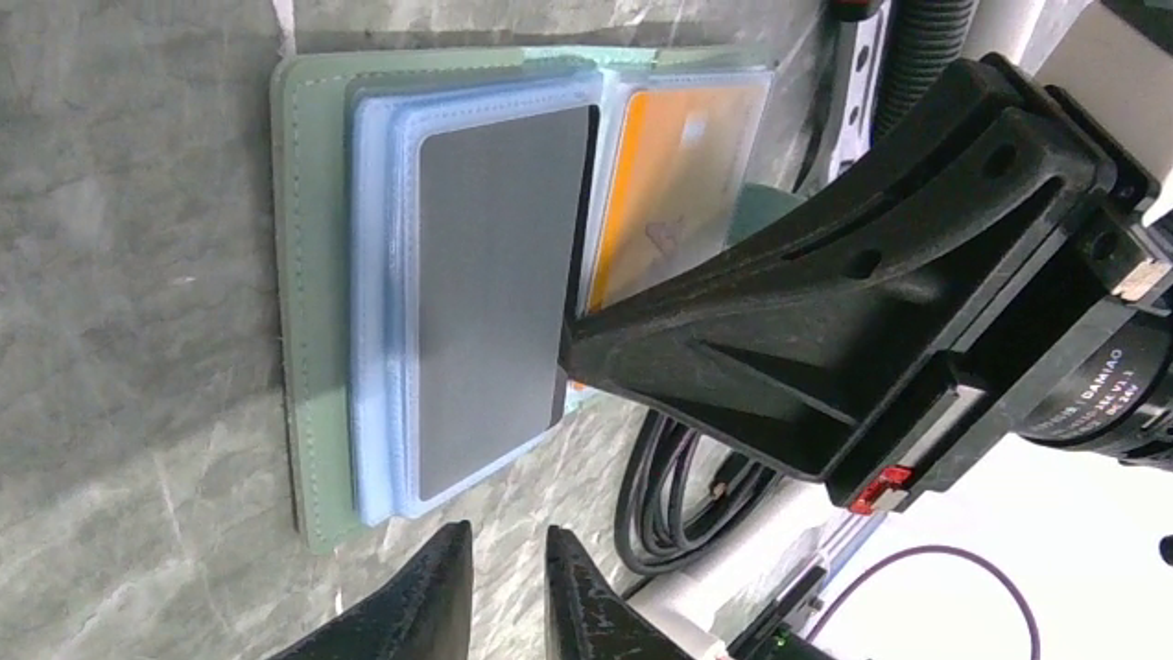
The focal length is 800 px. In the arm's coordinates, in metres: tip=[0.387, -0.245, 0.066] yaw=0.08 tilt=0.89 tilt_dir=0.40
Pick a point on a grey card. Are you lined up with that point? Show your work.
Grey card: at (500, 170)
Where the gripper would land if it went straight down: (362, 451)
Offset right in the picture: about 0.039 m
Offset up in the picture: about 0.052 m
Picture right, in the arm's axes = (cos(yaw), sin(yaw)) = (cos(0.08), sin(0.08)) = (0.997, 0.080)
Picture up, in the arm's axes = (-sin(yaw), cos(yaw)) = (-0.080, 0.997)
Move = offset right * picture right + offset up * picture up = 0.039 * (0.997, 0.080) + 0.052 * (-0.080, 0.997) = (0.035, 0.055) m
Goal = tip + move = (0.387, -0.245) + (0.035, 0.055) = (0.422, -0.190) m
Length of the move = sqrt(0.035^2 + 0.055^2) = 0.065 m
Lined up (within 0.02 m)? 0.065 >= 0.02, so no
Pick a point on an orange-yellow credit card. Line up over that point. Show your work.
Orange-yellow credit card: at (690, 124)
Where the gripper would land if it went straight down: (362, 451)
Offset right in the picture: about 0.112 m
Offset up in the picture: about 0.047 m
Picture right, in the arm's axes = (cos(yaw), sin(yaw)) = (cos(0.08), sin(0.08)) = (0.997, 0.080)
Picture up, in the arm's axes = (-sin(yaw), cos(yaw)) = (-0.080, 0.997)
Move = offset right * picture right + offset up * picture up = 0.112 * (0.997, 0.080) + 0.047 * (-0.080, 0.997) = (0.108, 0.056) m
Goal = tip + move = (0.387, -0.245) + (0.108, 0.056) = (0.495, -0.189) m
Length of the move = sqrt(0.108^2 + 0.056^2) = 0.122 m
Lined up already (within 0.02 m)? 0.122 >= 0.02, so no
